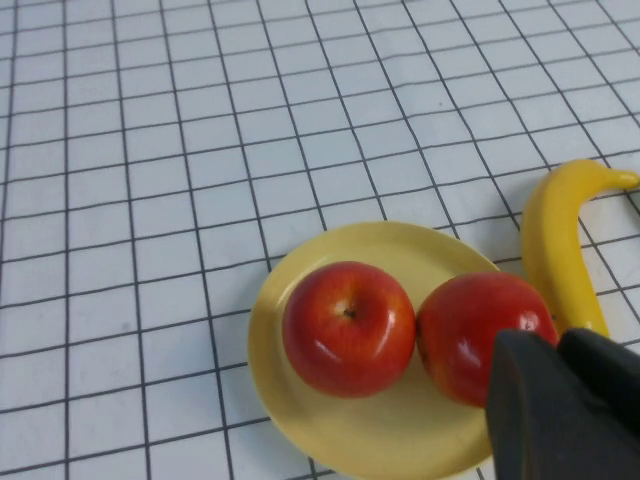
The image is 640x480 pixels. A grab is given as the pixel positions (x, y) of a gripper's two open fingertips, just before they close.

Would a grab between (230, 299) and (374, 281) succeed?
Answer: No

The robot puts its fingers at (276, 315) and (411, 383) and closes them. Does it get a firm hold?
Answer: Yes

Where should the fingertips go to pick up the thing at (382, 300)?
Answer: [[272, 330], [425, 336]]

